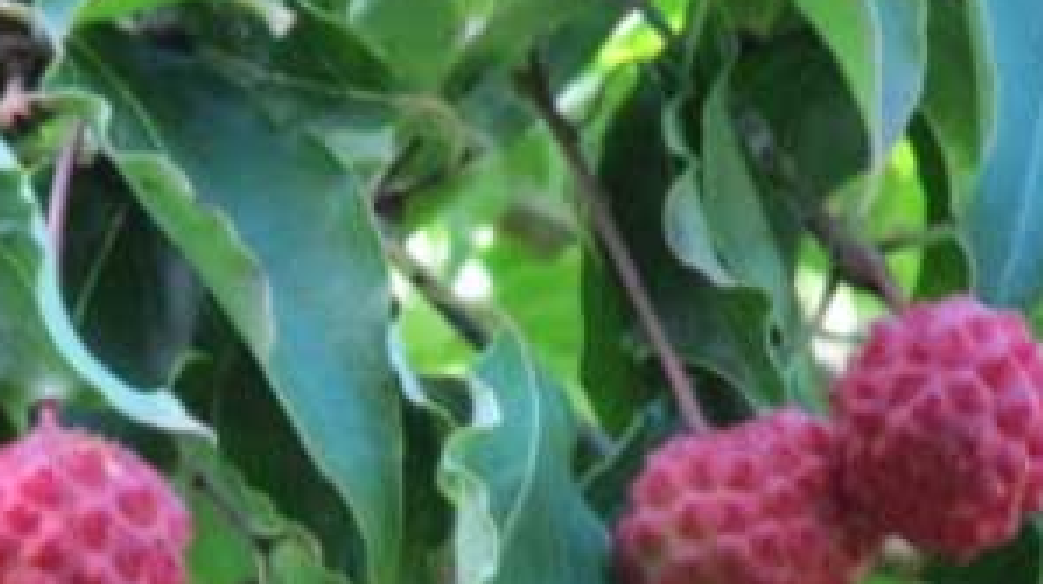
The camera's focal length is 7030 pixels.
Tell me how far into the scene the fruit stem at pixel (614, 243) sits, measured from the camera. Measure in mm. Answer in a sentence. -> The fruit stem at pixel (614, 243) appears at a camera distance of 578 mm.
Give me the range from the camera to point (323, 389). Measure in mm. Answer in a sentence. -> In camera coordinates, point (323, 389) has a depth of 535 mm.
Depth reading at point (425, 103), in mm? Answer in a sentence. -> The z-distance from the camera to point (425, 103) is 565 mm.
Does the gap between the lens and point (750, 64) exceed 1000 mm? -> nope
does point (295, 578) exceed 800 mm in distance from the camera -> nope
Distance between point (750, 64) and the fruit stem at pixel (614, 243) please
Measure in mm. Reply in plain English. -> Straight-line distance, point (750, 64) to the fruit stem at pixel (614, 243): 24 mm.
